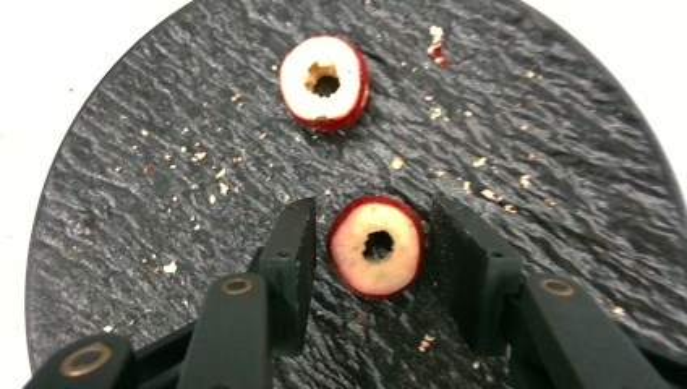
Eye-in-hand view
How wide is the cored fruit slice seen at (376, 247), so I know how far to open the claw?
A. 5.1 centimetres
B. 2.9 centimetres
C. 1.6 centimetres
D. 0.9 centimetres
B
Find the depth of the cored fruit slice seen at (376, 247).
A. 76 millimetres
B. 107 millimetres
B
